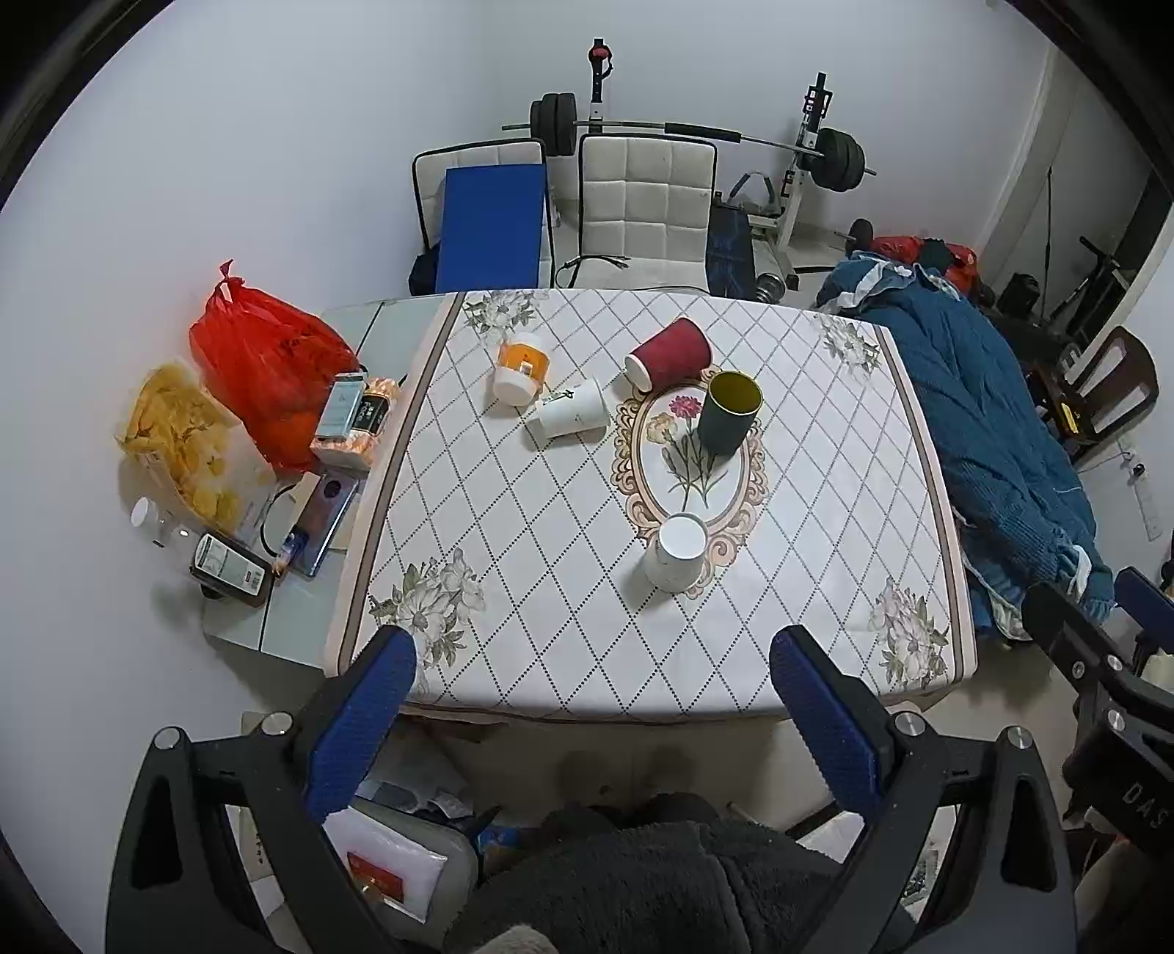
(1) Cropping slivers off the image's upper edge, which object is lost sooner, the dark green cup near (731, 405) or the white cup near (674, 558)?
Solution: the dark green cup
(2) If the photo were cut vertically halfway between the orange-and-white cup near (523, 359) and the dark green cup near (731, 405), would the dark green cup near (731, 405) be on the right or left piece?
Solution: right
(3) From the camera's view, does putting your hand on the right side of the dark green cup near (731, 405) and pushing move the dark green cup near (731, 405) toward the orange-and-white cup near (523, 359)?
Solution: yes
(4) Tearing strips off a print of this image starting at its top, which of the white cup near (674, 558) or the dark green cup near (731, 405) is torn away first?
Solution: the dark green cup
